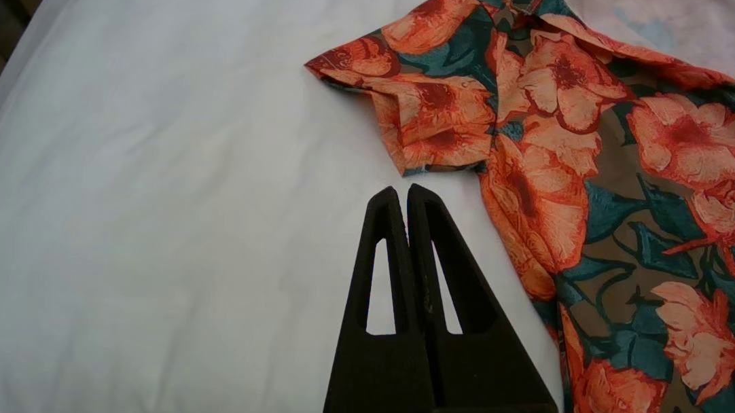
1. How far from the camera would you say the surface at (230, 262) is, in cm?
That's 29.2 cm.
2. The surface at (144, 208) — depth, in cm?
Maybe 30.7 cm.
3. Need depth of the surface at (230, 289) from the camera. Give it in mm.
Depth: 285 mm.
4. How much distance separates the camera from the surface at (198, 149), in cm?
Approximately 33.3 cm.
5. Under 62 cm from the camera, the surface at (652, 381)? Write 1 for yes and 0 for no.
1
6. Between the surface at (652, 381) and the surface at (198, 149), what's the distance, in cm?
They're about 34.4 cm apart.
